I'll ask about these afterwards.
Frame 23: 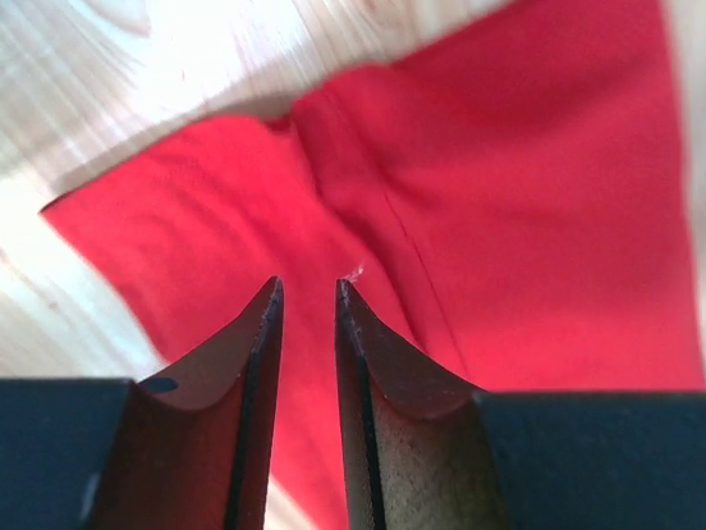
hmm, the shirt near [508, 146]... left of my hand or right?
Right.
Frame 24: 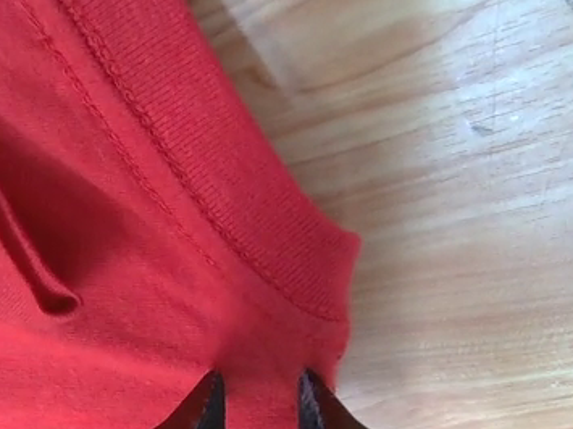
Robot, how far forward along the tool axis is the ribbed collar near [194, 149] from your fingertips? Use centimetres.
2.1 cm.
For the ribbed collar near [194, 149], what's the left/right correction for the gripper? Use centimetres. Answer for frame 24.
1.3 cm to the left.
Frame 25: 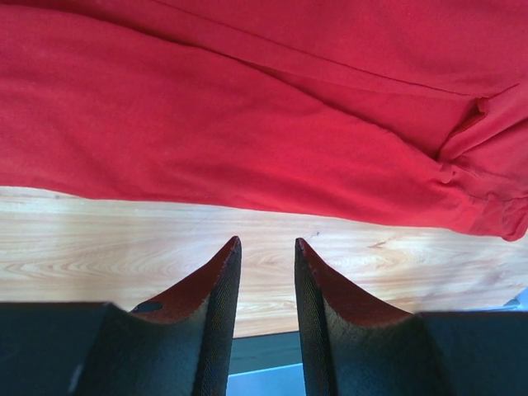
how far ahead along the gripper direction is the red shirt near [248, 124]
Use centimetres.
10.8 cm.
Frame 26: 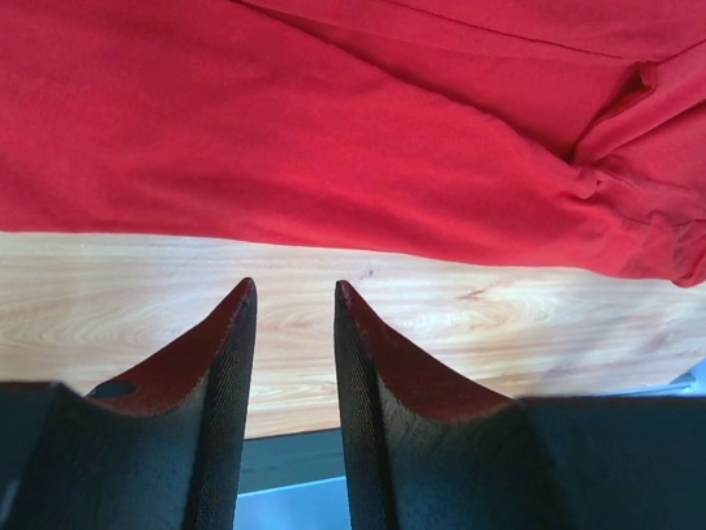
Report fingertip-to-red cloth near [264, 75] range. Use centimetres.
10.0 cm.
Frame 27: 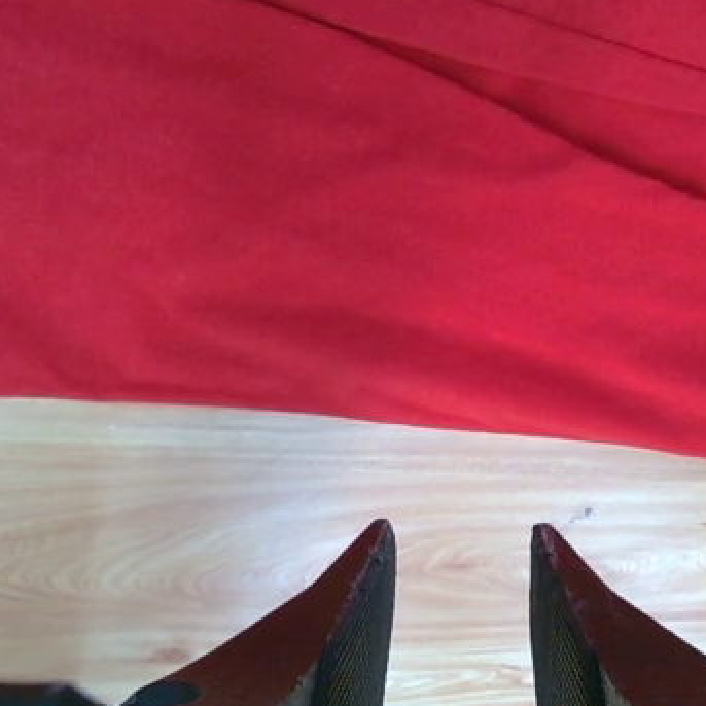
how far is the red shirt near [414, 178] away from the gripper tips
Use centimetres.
11.8 cm.
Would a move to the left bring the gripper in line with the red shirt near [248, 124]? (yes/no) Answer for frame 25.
Yes.
